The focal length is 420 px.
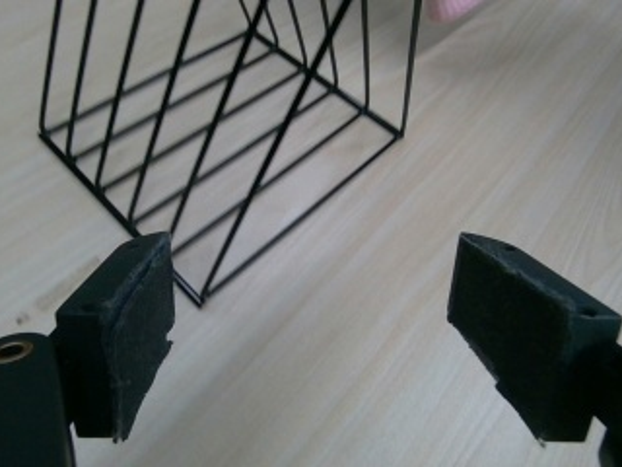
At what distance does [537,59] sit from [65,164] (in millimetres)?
405

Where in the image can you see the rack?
(224, 125)

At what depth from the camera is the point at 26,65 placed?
0.294 m

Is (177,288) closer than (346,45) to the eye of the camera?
Yes

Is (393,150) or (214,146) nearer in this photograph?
(214,146)

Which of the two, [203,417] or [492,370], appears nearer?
[492,370]

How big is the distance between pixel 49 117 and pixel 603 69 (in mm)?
472

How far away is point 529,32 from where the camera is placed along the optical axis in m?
0.422

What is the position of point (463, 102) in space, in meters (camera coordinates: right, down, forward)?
(0.122, -0.106, 0.350)

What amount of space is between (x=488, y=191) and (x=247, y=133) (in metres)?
0.173

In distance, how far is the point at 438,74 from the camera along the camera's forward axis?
1.192ft

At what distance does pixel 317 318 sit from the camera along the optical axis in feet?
0.763

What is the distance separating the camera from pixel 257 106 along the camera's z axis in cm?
31.0

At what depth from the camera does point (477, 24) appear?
415 millimetres

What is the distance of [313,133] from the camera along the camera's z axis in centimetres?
30.4

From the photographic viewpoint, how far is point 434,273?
0.261 m

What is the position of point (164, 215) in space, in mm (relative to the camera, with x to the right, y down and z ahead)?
(-89, -11, 248)

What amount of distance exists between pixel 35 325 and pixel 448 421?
0.699ft
